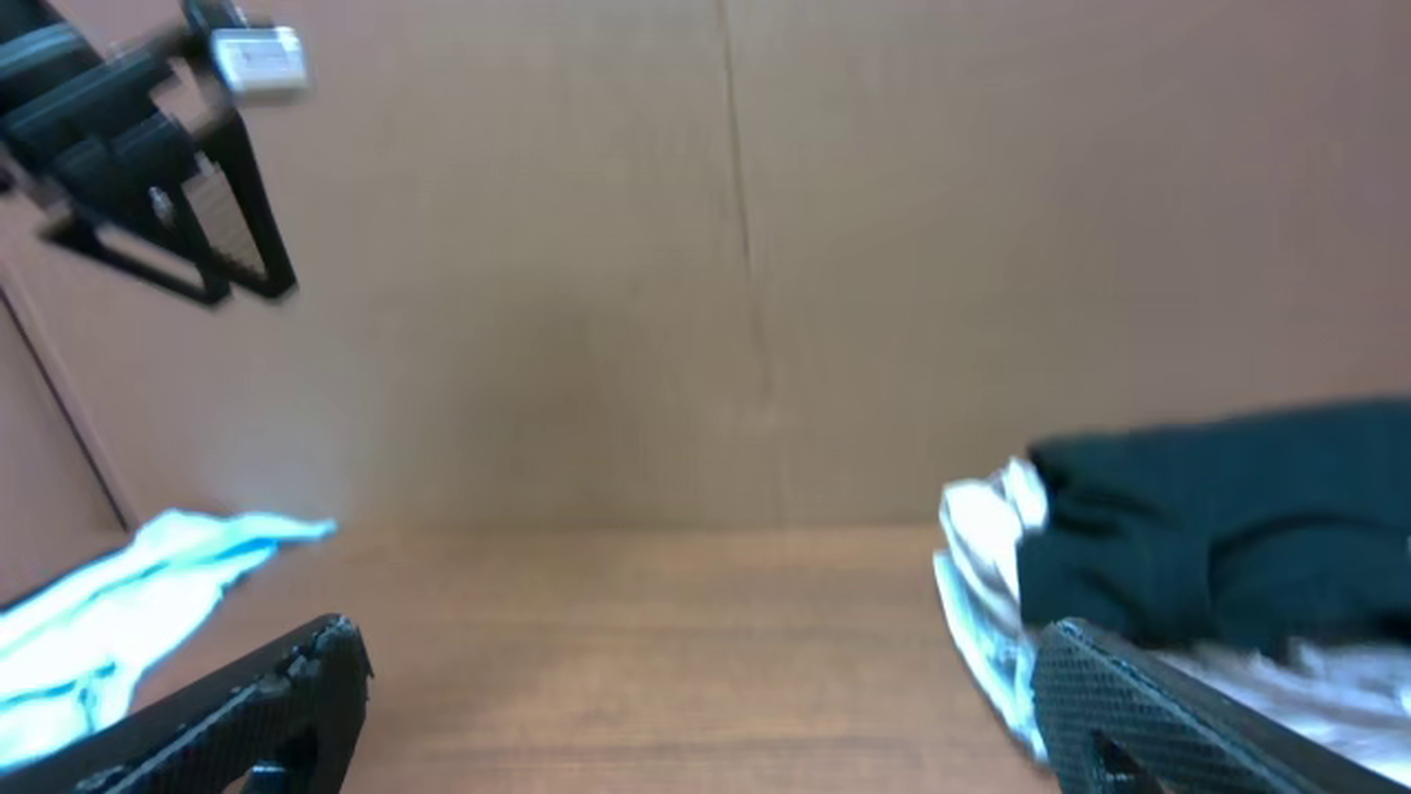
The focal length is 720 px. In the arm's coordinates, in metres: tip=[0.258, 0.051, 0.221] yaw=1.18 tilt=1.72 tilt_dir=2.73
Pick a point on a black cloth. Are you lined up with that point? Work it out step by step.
Black cloth: pixel (1226, 537)
Spot straight below the gripper: below the picture
Error right in the picture ≈ 0.213 m
Error up in the picture ≈ 0.201 m
Picture right, in the arm's axes = (cos(yaw), sin(yaw)) = (cos(1.18), sin(1.18)) = (0.381, 0.925)
Picture up, in the arm's axes = (-sin(yaw), cos(yaw)) = (-0.925, 0.381)
Move = error right × picture right + error up × picture up = 0.213 × (0.381, 0.925) + 0.201 × (-0.925, 0.381) = (-0.105, 0.274) m
Goal = tip + move = (0.258, 0.051) + (-0.105, 0.274) = (0.153, 0.325) m
Distance to move = √((-0.105)² + 0.274²) = 0.293 m
Lined up (within 0.02 m)? 0.293 ≥ 0.02, so no
